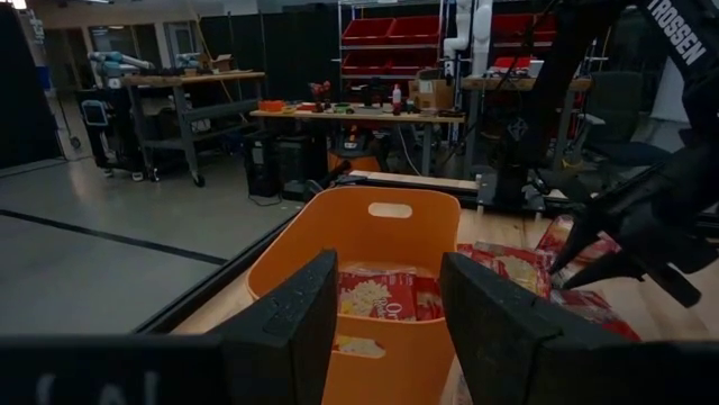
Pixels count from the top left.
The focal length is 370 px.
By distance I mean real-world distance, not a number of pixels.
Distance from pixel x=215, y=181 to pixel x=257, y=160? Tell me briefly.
The distance separating pixel x=257, y=160 and pixel x=215, y=181 is roughly 0.69 metres.
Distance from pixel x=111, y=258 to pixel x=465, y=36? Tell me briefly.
The distance separating pixel x=465, y=36 and pixel x=111, y=258 is roughly 2.52 metres.
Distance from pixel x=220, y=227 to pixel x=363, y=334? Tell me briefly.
The distance separating pixel x=363, y=334 and pixel x=220, y=227 is roughly 2.46 metres.
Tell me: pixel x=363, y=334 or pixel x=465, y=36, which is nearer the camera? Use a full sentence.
Of pixel x=363, y=334 and pixel x=465, y=36, nearest the camera position is pixel x=363, y=334.
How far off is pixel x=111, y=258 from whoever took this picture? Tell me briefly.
Pixel x=111, y=258 appears at a camera distance of 2.15 metres.
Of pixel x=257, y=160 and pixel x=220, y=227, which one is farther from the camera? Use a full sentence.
Of pixel x=220, y=227 and pixel x=257, y=160, the one sitting further away is pixel x=257, y=160.
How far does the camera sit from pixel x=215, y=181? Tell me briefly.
The camera's distance to pixel x=215, y=181 comes out to 3.44 metres.
